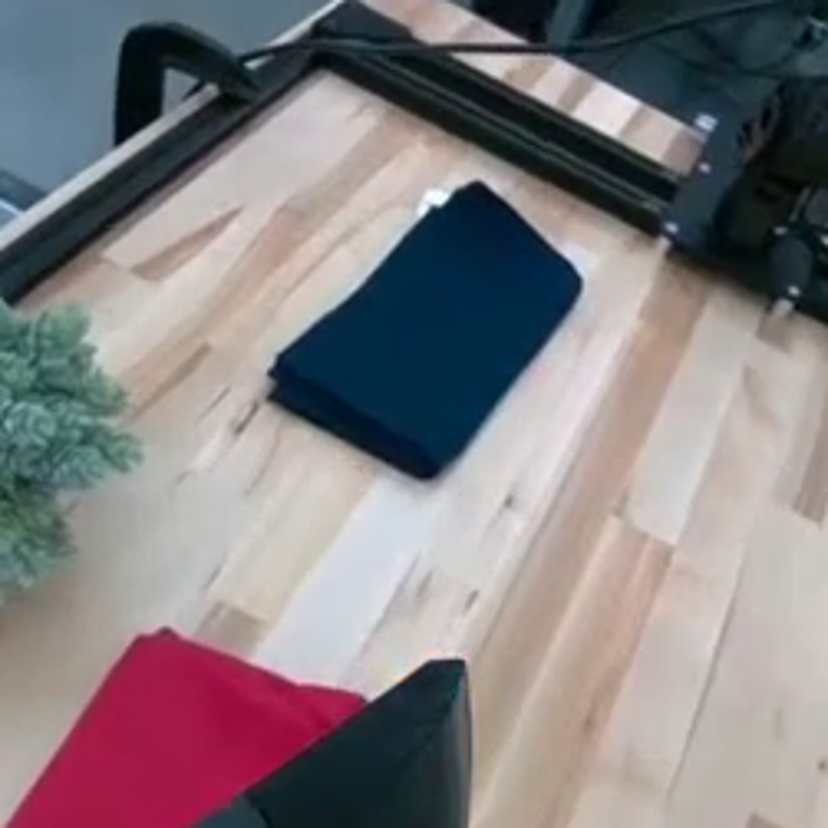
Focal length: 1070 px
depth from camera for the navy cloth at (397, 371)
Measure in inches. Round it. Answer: Approx. 26 in
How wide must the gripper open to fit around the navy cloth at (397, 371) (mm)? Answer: Approx. 118 mm
